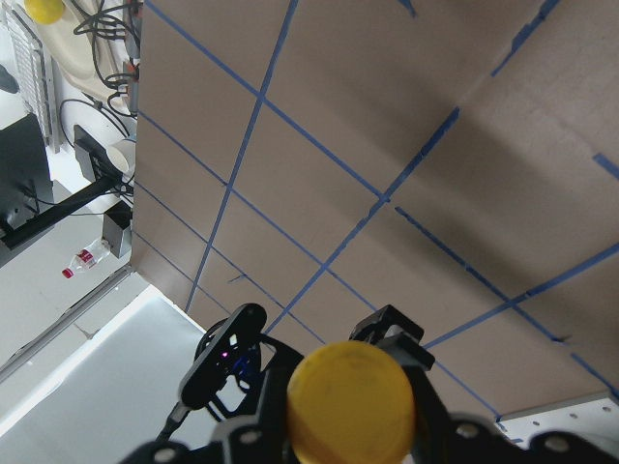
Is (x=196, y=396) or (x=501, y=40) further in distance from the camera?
(x=501, y=40)

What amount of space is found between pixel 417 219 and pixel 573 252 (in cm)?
20.1

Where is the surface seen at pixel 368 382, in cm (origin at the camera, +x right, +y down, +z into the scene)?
(1.6, 4.6, 13.3)

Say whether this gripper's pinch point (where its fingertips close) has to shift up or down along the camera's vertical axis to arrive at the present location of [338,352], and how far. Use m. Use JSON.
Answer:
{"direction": "up", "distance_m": 0.022}

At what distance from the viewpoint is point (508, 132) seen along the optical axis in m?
0.496

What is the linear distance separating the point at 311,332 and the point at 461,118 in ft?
2.186

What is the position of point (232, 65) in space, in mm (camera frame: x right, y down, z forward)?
(-123, -243, 663)

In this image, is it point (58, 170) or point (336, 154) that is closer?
point (336, 154)

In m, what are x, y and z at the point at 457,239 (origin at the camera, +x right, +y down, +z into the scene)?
(0.201, 0.014, 0.630)

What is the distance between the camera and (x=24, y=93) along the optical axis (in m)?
1.231

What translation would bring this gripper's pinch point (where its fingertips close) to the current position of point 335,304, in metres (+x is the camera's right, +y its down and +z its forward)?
(0.030, 0.093, 0.753)

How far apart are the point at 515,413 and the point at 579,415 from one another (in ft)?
0.404

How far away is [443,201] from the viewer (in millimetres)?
603

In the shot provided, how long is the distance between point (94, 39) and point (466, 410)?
1.013 metres

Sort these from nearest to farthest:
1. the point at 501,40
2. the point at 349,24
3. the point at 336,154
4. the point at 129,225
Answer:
the point at 501,40 < the point at 349,24 < the point at 336,154 < the point at 129,225

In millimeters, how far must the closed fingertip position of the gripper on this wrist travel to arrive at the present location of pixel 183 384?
200

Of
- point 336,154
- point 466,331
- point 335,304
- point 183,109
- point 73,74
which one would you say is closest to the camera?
point 336,154

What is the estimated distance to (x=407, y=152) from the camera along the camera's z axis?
587mm

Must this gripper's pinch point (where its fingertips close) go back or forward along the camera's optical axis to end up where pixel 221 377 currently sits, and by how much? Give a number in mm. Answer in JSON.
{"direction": "forward", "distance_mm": 163}

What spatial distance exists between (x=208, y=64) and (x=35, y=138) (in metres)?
0.628

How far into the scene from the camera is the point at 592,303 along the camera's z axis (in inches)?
22.54

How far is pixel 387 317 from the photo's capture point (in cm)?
41.3

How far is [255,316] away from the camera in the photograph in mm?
337

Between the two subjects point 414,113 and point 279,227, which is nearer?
point 414,113

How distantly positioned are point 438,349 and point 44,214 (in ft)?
3.436

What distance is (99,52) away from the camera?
2.917 feet

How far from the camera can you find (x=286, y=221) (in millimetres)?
830
